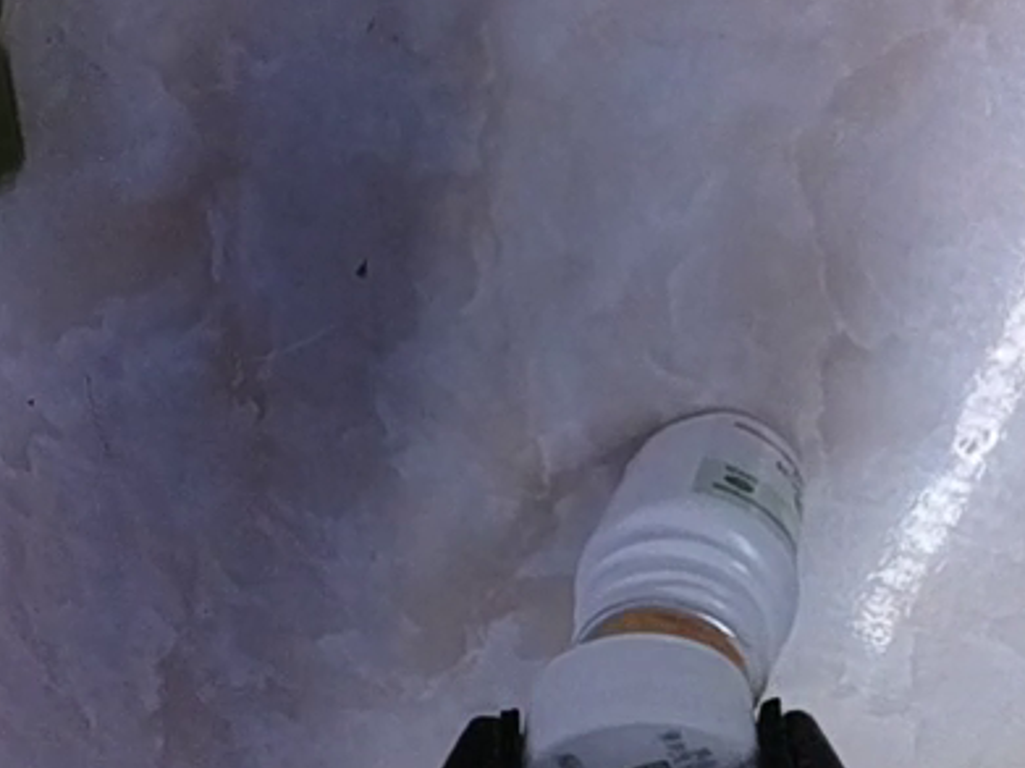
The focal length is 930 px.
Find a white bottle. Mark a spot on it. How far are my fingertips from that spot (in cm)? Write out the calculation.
Where the fingertips would meet: pixel (637, 753), depth ~ 9.4 cm
White bottle: pixel (638, 724), depth ~ 7.8 cm
Forward = object depth - fingertip depth = 7.8 - 9.4 = -1.6 cm
Right of the fingertips ~ 0.0 cm
Down from the fingertips ~ -1.2 cm
Total distance = sqrt(forward**2 + right**2 + down**2) = sqrt((-1.6)**2 + 0.0**2 + (-1.2)**2) = 2.0 cm
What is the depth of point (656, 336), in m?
0.140
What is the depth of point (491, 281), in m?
0.143
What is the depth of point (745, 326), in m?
0.137
